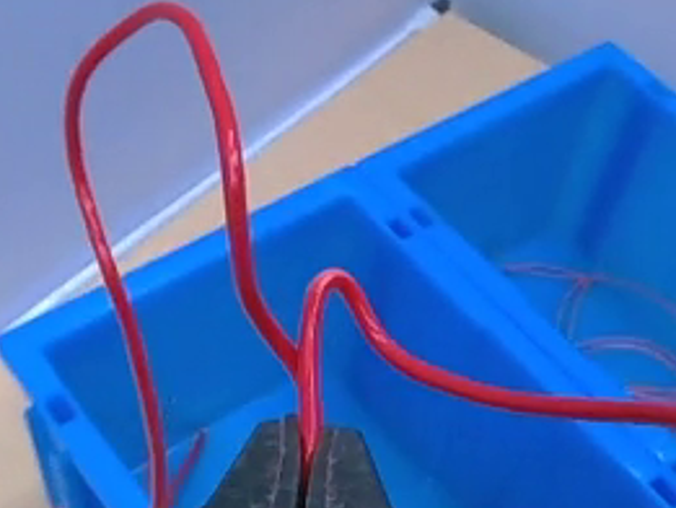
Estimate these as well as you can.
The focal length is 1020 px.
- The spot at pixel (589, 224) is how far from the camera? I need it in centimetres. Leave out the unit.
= 50.2
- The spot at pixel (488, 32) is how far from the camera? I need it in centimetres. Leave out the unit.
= 64.7
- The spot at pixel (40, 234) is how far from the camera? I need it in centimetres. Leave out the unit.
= 45.8
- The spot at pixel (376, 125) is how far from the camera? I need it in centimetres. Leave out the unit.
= 57.9
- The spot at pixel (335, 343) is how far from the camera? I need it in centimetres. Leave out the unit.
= 43.4
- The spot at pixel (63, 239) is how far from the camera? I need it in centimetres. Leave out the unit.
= 47.4
